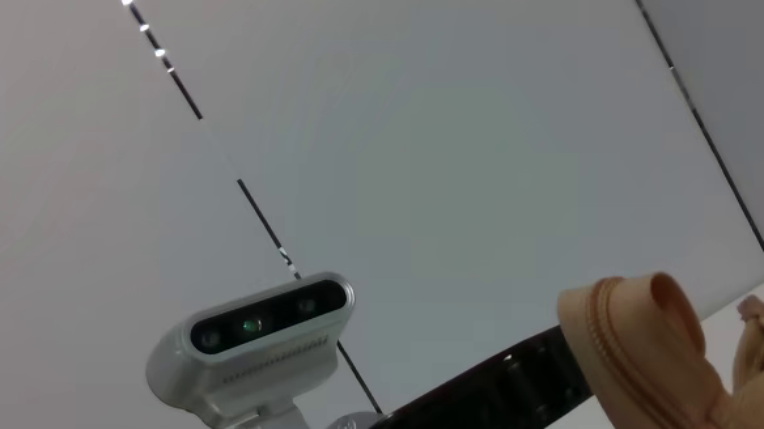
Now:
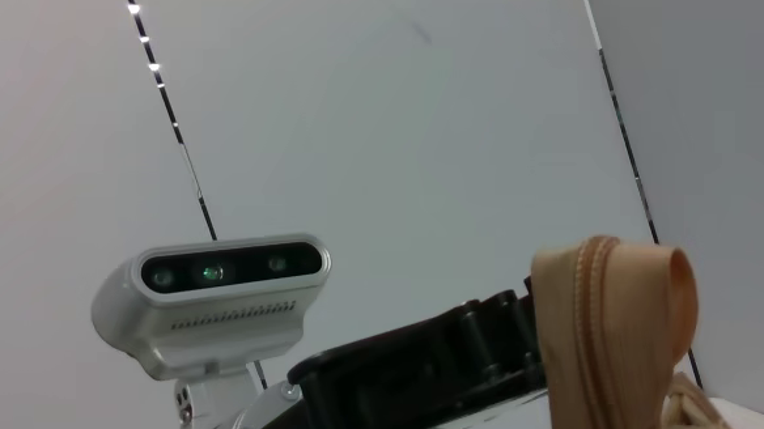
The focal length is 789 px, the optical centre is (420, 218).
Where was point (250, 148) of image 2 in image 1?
[273, 120]
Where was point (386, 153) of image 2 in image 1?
[409, 97]
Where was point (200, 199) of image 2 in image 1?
[239, 180]
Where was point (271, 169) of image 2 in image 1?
[298, 137]
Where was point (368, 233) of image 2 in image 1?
[407, 181]
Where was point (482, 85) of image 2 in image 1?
[494, 5]
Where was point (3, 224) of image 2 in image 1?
[53, 242]
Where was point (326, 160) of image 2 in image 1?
[351, 116]
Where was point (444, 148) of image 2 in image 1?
[467, 79]
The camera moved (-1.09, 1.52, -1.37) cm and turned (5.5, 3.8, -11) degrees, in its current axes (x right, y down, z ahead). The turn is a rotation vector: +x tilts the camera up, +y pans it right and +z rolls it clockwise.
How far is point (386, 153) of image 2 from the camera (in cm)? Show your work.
Same point in image 1: (409, 97)
Lens distortion: small
Corrected for the turn = (409, 97) rotated by (-5.5, -3.8, 11) degrees = (373, 168)
Disparity in y = 168 - 153 = 15 px
Pixels from centre = 168 - 218 = -50 px
Depth = (focal length · move down - pixels from centre · move ahead) / disparity = (789 · 1.52 - (-50) · (-1.37)) / 15 = (1199.28 - 68.5) / 15 = 1130.78 / 15 = 75.4 cm
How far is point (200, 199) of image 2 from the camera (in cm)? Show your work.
Same point in image 1: (239, 180)
Lens distortion: small
Corrected for the turn = (239, 180) rotated by (-5.5, -3.8, 11) degrees = (187, 216)
Disparity in y = 216 - 199 = 17 px
Pixels from centre = 216 - 218 = -2 px
Depth = (focal length · move down - pixels from centre · move ahead) / disparity = (789 · 1.52 - (-2) · (-1.37)) / 17 = (1199.28 - 2.74) / 17 = 1196.54 / 17 = 70.4 cm
